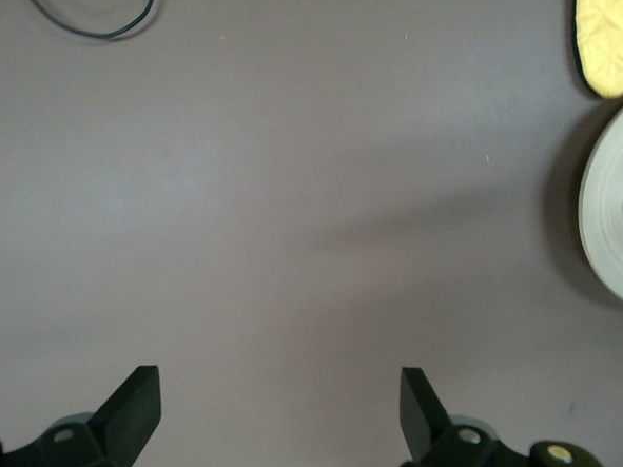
Is the point at (128, 439) or is the point at (586, 131) the farther one from the camera? The point at (586, 131)
Taking depth into account, what's the distance between the point at (211, 152) and the point at (541, 237)? Roughly is fine. About 438 millimeters
The point at (211, 152) is how far from the camera? Roughly is fine. About 494 millimeters
